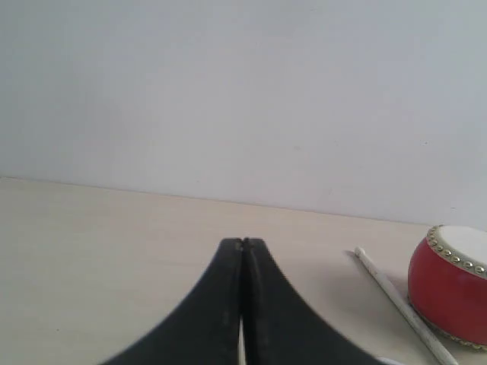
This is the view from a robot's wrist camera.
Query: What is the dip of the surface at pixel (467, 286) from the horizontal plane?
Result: 82 degrees
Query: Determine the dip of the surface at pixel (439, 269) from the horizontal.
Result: 88 degrees
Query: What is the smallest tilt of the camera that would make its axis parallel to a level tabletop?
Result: 21 degrees
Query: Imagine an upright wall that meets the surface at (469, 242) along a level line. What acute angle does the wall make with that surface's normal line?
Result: 2 degrees
